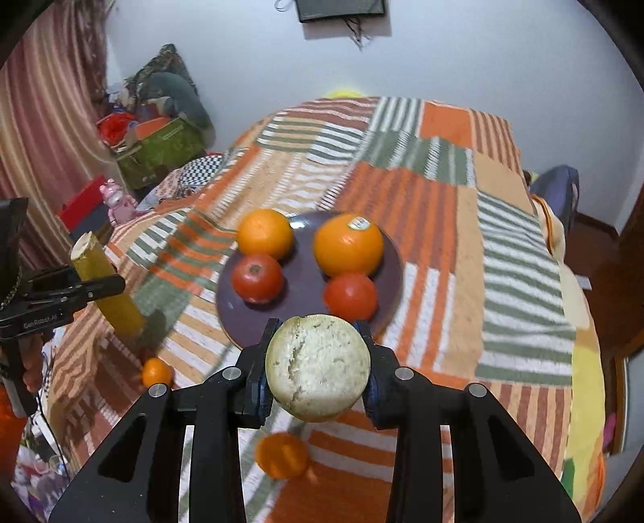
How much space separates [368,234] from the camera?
0.22 metres

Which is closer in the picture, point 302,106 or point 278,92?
point 302,106

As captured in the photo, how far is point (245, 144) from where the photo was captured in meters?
0.43

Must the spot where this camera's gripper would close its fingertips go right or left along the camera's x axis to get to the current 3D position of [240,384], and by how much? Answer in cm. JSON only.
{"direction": "left", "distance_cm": 2.5}

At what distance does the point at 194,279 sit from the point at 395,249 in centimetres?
23.9

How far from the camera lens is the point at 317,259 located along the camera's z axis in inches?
9.27

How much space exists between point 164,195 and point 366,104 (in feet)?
2.71

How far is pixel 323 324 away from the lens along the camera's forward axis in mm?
81

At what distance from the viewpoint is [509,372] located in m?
0.15

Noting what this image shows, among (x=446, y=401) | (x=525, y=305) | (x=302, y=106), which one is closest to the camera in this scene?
(x=446, y=401)

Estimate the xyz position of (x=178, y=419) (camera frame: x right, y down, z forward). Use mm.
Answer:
(-44, 49, 60)

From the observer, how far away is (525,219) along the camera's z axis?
10.95 inches

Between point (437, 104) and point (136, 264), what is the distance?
0.71 metres

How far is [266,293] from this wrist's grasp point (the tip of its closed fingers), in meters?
0.11

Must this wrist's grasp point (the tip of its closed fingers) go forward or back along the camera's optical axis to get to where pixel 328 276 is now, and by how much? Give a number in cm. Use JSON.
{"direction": "forward", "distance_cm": 11.1}

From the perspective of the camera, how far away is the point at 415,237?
272 mm

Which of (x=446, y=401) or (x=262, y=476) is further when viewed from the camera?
(x=262, y=476)

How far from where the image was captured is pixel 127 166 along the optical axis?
114.4cm

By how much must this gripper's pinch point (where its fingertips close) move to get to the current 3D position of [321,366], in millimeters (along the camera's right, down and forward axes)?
(1, -6, -57)

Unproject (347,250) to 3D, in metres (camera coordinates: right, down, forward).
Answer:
(0.028, -0.014, 0.215)

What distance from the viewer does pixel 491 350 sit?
167 millimetres

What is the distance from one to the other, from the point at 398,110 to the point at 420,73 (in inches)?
28.85

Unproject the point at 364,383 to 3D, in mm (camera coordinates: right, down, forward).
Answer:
(16, 38, 74)

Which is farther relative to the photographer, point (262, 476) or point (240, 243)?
point (240, 243)

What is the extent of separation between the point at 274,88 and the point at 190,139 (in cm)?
63.6

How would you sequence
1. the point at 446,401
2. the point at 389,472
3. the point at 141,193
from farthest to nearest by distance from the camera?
the point at 141,193, the point at 389,472, the point at 446,401

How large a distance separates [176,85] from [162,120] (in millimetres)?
230
